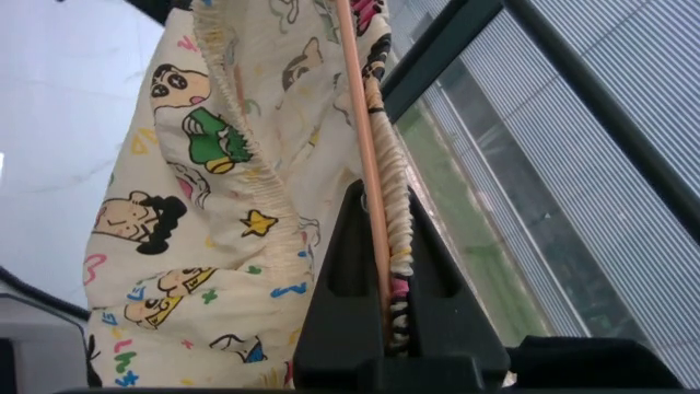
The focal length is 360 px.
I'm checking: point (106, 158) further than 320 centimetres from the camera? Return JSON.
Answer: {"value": false}
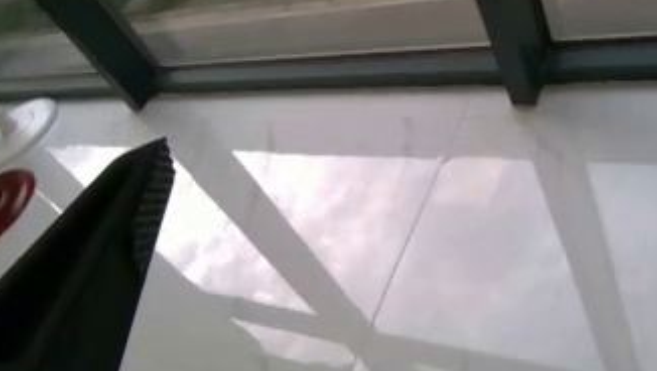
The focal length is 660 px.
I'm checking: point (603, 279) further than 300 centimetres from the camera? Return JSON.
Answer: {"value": false}
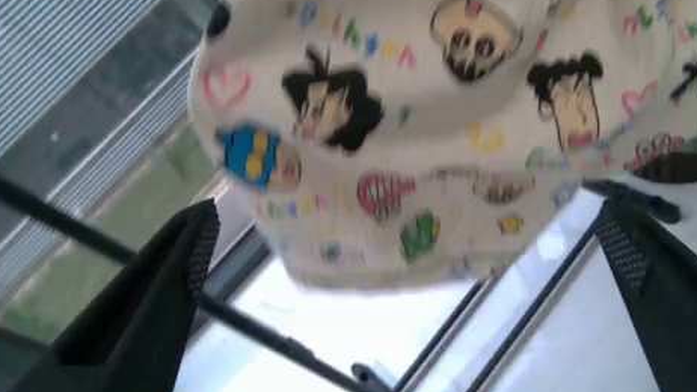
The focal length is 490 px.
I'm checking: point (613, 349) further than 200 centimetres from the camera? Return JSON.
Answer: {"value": false}
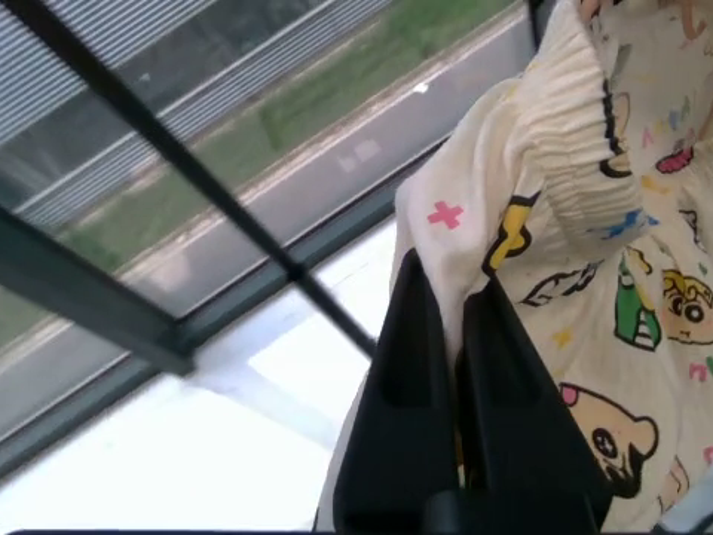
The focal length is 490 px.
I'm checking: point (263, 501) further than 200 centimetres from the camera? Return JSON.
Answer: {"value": false}
